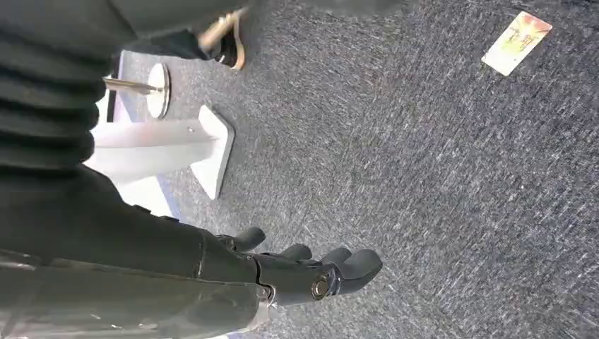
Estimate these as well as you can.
Does a 50 millimeters opening suffice to grasp the single card across its width? -> no
